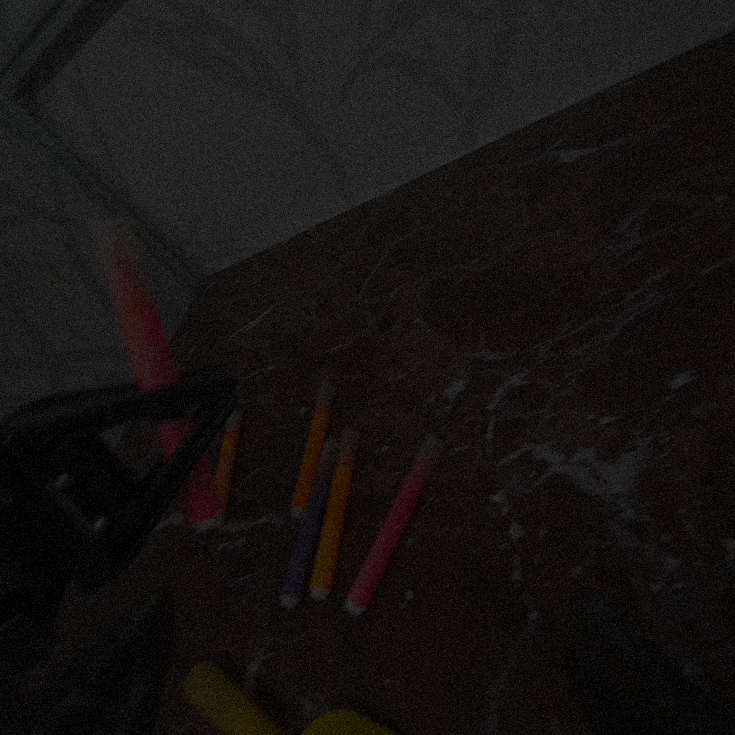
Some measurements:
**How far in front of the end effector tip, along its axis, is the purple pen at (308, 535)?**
18.8 cm

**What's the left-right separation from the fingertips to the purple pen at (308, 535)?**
left: 4.3 cm

